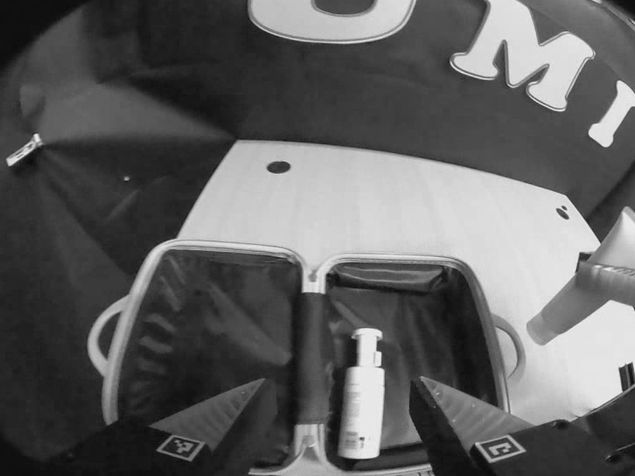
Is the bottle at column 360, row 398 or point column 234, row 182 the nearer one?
the bottle at column 360, row 398
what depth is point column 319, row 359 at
10.8 in
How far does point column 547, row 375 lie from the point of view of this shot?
11.6 in
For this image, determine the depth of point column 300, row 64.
17.6 in
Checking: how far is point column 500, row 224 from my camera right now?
21.8 in
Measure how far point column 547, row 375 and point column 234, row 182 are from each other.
29.6 in
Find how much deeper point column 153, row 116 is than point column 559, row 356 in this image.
7.5 in
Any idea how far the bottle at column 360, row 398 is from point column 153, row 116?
28.3 in
